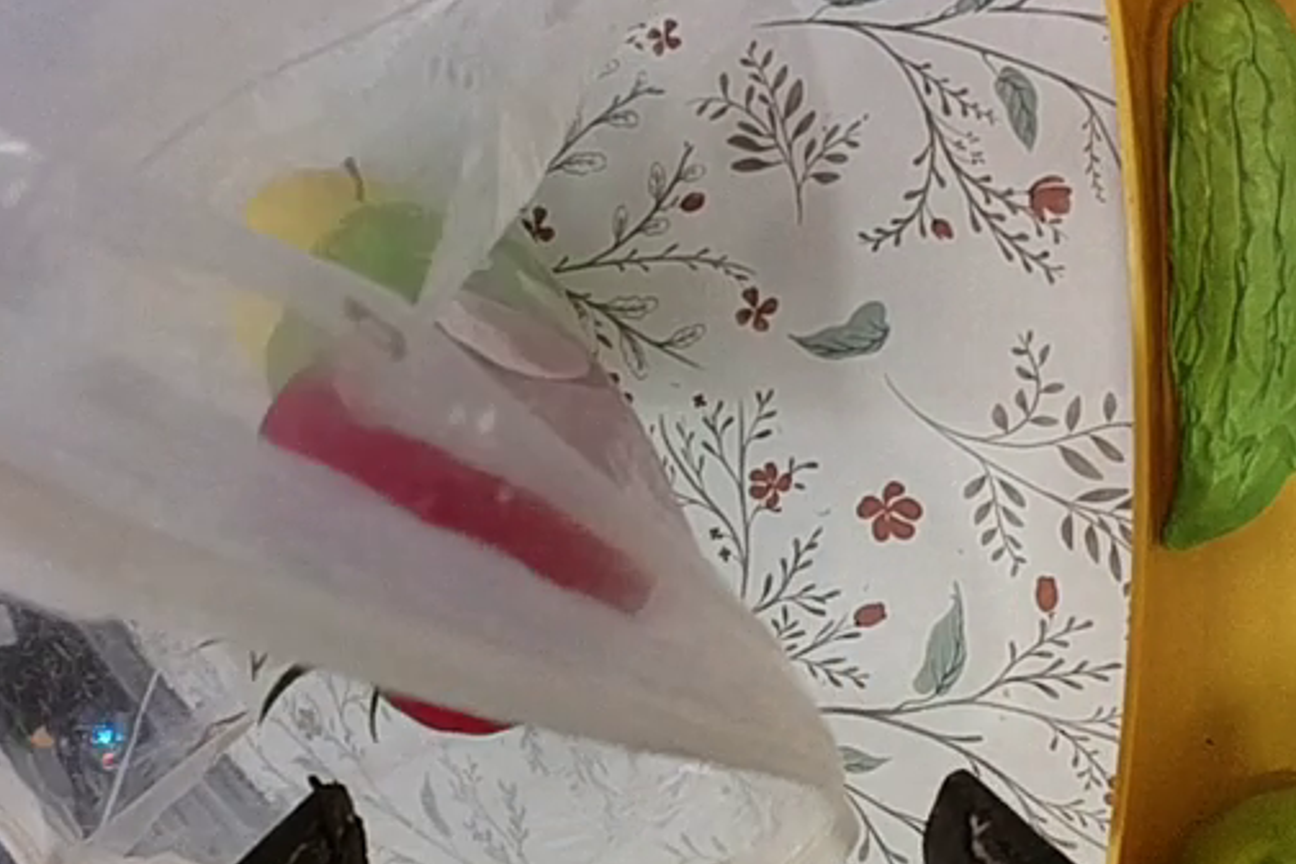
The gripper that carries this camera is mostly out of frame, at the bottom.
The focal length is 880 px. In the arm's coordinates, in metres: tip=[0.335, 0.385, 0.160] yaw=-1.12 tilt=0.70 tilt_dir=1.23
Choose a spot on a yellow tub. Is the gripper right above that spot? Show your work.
Yellow tub: at (1263, 633)
Going straight down, the gripper lands at: (925, 584)
Error right in the picture ≈ 0.092 m
Error up in the picture ≈ -0.011 m
Picture right, in the arm's axes = (cos(yaw), sin(yaw)) = (cos(-1.12), sin(-1.12)) = (0.436, -0.900)
Picture up, in the arm's axes = (-sin(yaw), cos(yaw)) = (0.900, 0.436)
Move = error right × picture right + error up × picture up = 0.092 × (0.436, -0.900) + (-0.011) × (0.900, 0.436) = (0.030, -0.088) m
Goal = tip + move = (0.335, 0.385) + (0.030, -0.088) = (0.365, 0.297) m
Length of the move = √(0.030² + (-0.088)²) = 0.093 m
Lined up (within 0.02 m)? 0.093 ≥ 0.02, so no
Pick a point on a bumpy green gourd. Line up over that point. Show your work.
Bumpy green gourd: at (1253, 163)
Going straight down, the gripper lands at: (925, 584)
Error right in the picture ≈ 0.086 m
Error up in the picture ≈ 0.094 m
Picture right, in the arm's axes = (cos(yaw), sin(yaw)) = (cos(-1.12), sin(-1.12)) = (0.436, -0.900)
Picture up, in the arm's axes = (-sin(yaw), cos(yaw)) = (0.900, 0.436)
Move = error right × picture right + error up × picture up = 0.086 × (0.436, -0.900) + 0.094 × (0.900, 0.436) = (0.122, -0.036) m
Goal = tip + move = (0.335, 0.385) + (0.122, -0.036) = (0.457, 0.349) m
Length of the move = √(0.122² + (-0.036)²) = 0.127 m
Lined up before the move (within 0.02 m)? 0.127 ≥ 0.02, so no
